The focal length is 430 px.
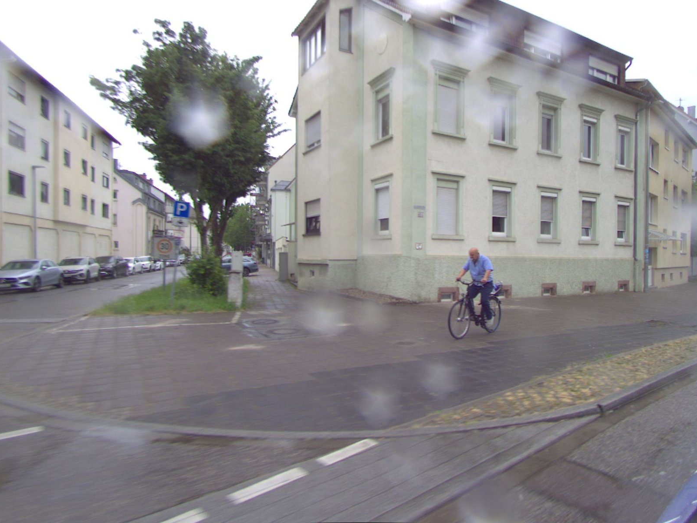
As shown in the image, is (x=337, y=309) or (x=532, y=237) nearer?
(x=337, y=309)

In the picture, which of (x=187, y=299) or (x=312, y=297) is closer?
(x=187, y=299)

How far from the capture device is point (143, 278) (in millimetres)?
28694

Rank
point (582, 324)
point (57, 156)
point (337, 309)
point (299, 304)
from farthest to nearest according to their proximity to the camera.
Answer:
point (57, 156) > point (299, 304) > point (337, 309) > point (582, 324)

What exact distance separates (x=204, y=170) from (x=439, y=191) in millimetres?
7805

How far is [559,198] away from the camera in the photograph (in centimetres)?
1733

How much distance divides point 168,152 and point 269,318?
6.10 metres

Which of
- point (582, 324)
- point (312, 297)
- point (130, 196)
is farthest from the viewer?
point (130, 196)

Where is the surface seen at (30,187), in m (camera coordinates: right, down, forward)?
(-20.18, -4.56, 28.12)

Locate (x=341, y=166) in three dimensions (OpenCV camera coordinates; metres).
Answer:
(-0.25, -3.55, 16.72)

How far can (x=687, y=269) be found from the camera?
2734 cm

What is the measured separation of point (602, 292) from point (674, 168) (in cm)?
1151

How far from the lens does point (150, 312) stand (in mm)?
11109

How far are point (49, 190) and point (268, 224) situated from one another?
67.2 ft

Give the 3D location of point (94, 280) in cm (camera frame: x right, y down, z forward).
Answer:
(-1540, 111, 2682)

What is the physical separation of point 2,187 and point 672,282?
38485mm

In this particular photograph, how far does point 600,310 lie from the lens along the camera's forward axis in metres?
12.4

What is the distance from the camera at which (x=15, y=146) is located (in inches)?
1035

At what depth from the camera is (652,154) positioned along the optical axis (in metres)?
20.2

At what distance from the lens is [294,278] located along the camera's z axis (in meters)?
23.4

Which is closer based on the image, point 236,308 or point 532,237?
point 236,308

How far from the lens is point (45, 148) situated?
99.8 ft

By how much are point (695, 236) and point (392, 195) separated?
26.3 meters
